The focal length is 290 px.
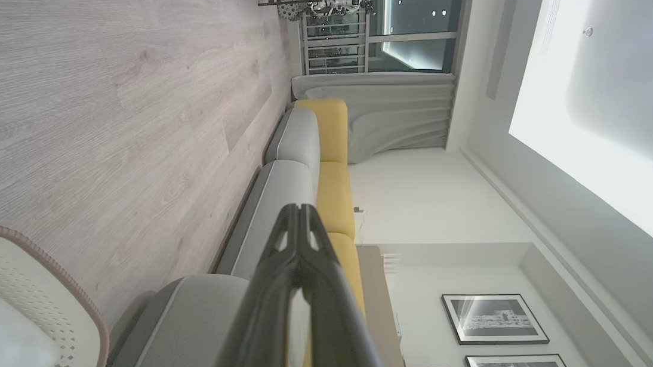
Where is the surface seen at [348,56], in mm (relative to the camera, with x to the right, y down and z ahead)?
(272, -1596, 3647)

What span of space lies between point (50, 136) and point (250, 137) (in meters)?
1.26

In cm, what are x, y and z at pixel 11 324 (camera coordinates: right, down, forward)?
(-43.1, 19.6, 35.2)

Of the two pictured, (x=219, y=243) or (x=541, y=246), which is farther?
(x=541, y=246)

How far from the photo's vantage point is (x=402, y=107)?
3.67m

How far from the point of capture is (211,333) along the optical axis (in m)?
0.59

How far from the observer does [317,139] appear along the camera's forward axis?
256.4 cm

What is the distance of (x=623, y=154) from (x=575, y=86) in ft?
2.58

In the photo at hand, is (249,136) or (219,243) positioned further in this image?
(249,136)

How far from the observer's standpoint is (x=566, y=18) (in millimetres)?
2720

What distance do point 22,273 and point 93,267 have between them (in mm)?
273

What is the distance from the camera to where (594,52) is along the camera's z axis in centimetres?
250.3

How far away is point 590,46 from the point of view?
8.330ft

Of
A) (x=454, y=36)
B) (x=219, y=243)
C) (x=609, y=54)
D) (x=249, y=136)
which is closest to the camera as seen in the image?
(x=219, y=243)

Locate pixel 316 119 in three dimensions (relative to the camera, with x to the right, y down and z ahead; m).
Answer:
(-0.099, -0.600, 2.724)

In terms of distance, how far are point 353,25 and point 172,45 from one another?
308.2cm

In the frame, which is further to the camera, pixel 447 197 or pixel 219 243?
pixel 447 197

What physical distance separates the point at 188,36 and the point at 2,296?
93.2 cm

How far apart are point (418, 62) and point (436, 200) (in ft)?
6.19

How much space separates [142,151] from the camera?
0.73 m

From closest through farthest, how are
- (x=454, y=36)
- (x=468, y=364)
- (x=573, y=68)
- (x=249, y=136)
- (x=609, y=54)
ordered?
(x=249, y=136)
(x=468, y=364)
(x=609, y=54)
(x=573, y=68)
(x=454, y=36)

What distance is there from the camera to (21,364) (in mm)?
355

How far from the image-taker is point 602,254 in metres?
2.24
